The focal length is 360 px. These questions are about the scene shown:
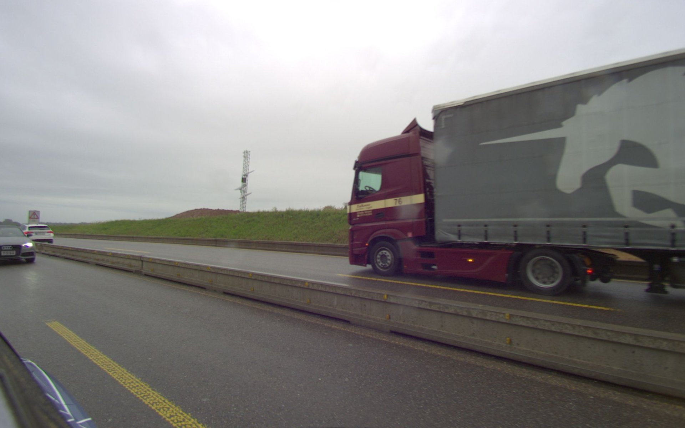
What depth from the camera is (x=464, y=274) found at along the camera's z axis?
7.85m

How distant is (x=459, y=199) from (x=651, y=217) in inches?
127

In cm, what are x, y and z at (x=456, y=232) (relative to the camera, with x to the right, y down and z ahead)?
(267, 41, 795)

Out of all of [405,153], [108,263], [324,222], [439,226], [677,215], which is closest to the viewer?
[677,215]

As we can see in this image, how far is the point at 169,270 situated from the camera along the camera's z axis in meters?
8.77

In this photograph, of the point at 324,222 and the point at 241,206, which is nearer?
the point at 324,222

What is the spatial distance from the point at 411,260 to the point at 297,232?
754 inches

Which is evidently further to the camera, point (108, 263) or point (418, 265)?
point (108, 263)

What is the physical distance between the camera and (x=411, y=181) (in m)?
8.84

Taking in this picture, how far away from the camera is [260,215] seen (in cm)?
3421

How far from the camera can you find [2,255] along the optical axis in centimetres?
1315

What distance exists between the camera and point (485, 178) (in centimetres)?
760

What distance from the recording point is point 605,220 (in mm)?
6233

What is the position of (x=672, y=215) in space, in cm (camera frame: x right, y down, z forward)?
(533, 5, 565)

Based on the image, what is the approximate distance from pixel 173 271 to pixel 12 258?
9326 mm

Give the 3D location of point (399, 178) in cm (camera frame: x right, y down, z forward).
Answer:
(158, -84, 904)

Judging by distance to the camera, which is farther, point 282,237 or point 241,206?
point 241,206

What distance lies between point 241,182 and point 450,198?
47880 millimetres

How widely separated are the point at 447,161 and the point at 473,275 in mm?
2542

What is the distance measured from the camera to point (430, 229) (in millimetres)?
8401

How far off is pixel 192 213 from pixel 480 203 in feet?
205

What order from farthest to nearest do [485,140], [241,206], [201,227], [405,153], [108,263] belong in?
[241,206] → [201,227] → [108,263] → [405,153] → [485,140]

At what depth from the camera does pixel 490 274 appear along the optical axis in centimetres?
747
